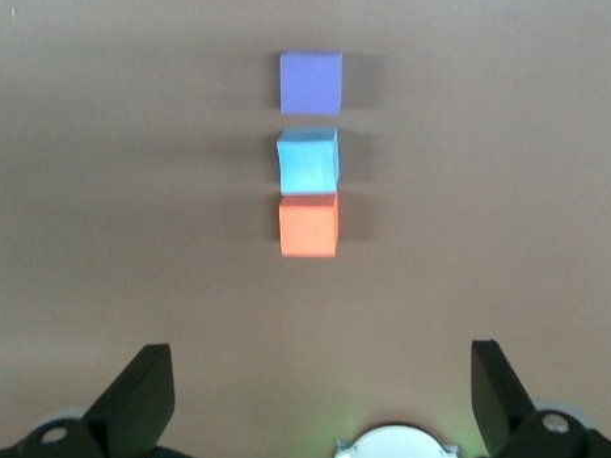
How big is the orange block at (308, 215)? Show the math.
Actual size: about 7.2 cm
Opposite edges: (308, 194), (308, 256)
Apparent size = 256 - 194 = 62 px
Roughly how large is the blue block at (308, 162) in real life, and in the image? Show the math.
Actual size: about 7.8 cm
Opposite edges: (307, 127), (309, 193)
Apparent size = sqrt((309 - 307)^2 + (193 - 127)^2) = 66 px
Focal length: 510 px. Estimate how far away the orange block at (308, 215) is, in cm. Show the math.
Distance = focal length * actual size / apparent size = 510 * 7.2 / 62 = 59.2 cm
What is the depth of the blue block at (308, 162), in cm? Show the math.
Distance = focal length * actual size / apparent size = 510 * 7.8 / 66 = 60.3 cm
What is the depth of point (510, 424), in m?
0.113
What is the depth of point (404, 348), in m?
0.705
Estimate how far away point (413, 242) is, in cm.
65.0
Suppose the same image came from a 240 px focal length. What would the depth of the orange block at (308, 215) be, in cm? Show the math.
Distance = focal length * actual size / apparent size = 240 * 7.2 / 62 = 27.9 cm
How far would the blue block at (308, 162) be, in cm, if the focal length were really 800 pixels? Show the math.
Distance = focal length * actual size / apparent size = 800 * 7.8 / 66 = 94.5 cm
